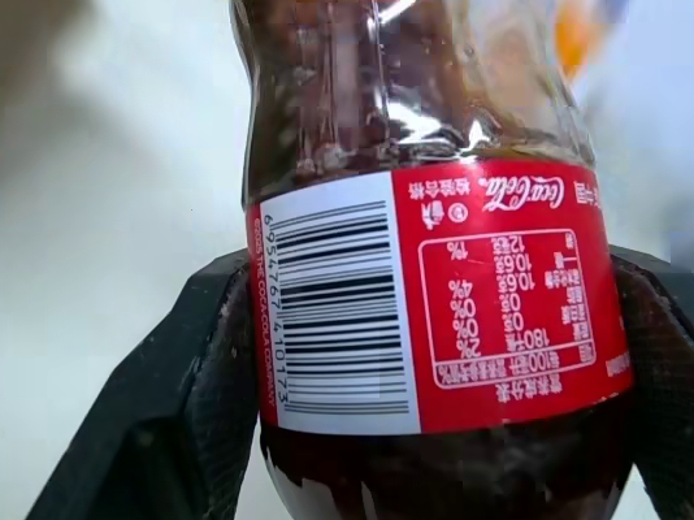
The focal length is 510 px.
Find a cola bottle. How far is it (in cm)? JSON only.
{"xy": [445, 365], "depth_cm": 6.2}
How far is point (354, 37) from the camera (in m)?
0.076
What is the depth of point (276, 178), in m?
0.075
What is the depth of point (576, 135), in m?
0.082
